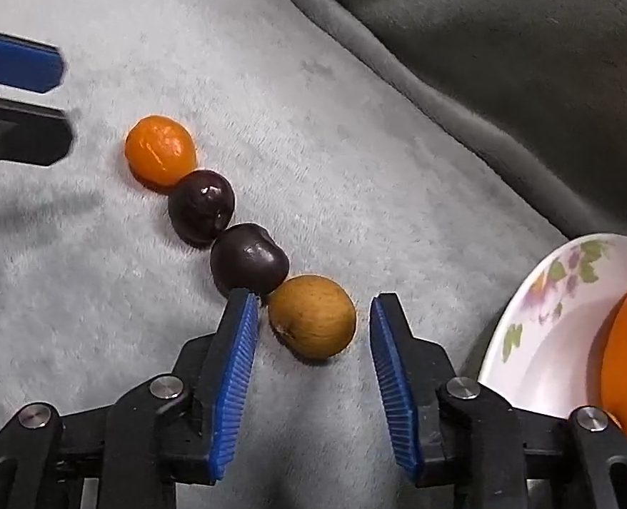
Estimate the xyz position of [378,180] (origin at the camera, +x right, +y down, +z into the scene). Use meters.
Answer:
(0.027, -0.030, 0.178)

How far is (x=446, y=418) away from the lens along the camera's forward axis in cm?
7.9

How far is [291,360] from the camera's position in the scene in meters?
0.14

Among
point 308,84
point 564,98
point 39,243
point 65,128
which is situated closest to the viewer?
point 65,128

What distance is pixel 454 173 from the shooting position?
189 millimetres

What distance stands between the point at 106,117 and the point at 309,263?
10.4 centimetres

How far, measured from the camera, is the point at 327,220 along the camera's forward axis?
0.541ft

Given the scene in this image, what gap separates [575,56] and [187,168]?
0.516 ft

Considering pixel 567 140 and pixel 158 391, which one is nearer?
pixel 158 391

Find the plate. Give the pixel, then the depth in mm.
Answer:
(549, 313), 146 mm

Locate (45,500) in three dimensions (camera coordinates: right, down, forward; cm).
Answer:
(-4.2, 4.2, 5.3)

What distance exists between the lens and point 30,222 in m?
0.14

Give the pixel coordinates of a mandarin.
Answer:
[159, 150]

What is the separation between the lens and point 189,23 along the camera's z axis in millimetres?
194

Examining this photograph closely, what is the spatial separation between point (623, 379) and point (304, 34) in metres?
0.22

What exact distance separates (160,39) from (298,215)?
4.52 inches

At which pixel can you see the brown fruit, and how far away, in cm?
(313,325), 12.9 cm

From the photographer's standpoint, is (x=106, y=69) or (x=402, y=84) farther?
(x=402, y=84)

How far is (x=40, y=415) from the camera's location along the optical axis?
0.223 feet

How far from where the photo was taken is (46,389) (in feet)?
0.38
